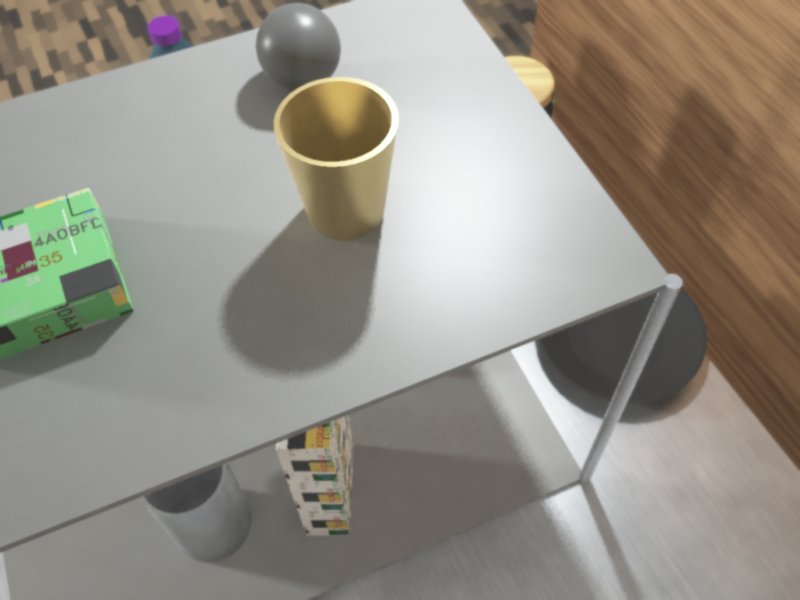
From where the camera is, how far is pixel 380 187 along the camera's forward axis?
0.469m

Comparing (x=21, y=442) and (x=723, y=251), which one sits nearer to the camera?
(x=21, y=442)

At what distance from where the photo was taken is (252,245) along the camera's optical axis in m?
0.500

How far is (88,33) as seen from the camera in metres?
2.436

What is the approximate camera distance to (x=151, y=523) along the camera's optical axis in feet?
2.353

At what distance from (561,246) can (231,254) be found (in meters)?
0.198

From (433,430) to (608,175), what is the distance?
507mm

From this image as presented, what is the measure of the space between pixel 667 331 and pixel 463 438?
23.3 cm

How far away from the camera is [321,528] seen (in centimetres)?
69.3

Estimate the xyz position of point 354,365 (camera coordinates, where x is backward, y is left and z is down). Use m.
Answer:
(-0.453, 0.025, 0.036)

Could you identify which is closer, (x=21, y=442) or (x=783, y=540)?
(x=21, y=442)

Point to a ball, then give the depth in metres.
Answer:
(297, 46), 0.527 metres

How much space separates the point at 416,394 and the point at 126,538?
0.934ft

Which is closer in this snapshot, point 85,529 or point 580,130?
point 85,529

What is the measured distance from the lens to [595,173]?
1128 mm

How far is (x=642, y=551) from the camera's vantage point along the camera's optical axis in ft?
2.302

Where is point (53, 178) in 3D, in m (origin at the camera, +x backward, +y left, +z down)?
(-0.533, 0.223, -0.078)

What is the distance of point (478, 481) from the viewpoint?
733 mm
